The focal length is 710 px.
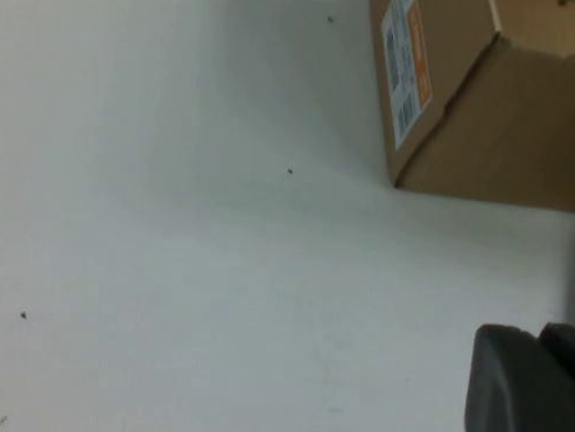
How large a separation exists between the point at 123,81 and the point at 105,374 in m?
0.181

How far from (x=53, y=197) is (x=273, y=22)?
19.8 centimetres

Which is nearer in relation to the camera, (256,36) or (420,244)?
(420,244)

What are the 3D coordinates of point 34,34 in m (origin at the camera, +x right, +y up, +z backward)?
(-0.151, 0.108, -0.424)

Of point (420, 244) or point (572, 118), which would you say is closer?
point (572, 118)

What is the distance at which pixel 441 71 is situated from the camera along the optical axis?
0.371 meters

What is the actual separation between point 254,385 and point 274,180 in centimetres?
12.4

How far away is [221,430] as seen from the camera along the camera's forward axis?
12.84 inches

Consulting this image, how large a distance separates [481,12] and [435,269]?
0.463 feet

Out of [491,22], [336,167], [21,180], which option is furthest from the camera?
[336,167]

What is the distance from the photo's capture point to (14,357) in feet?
1.052

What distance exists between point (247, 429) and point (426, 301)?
0.124m

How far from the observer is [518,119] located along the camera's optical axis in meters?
0.363

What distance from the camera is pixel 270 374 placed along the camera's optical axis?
1.137ft

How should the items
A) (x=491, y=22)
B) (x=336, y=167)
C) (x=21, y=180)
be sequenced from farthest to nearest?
(x=336, y=167)
(x=21, y=180)
(x=491, y=22)

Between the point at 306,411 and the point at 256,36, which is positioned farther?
the point at 256,36

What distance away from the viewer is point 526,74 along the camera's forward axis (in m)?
0.333

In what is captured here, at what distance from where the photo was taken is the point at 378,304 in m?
0.383

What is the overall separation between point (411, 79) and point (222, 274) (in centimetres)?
15.7

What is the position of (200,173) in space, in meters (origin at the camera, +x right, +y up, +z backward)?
(-0.050, 0.024, -0.400)

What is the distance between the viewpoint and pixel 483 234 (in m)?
0.425

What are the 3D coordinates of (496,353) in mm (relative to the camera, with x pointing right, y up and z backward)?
(29, -19, -100)

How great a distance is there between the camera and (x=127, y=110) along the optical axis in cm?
41.1
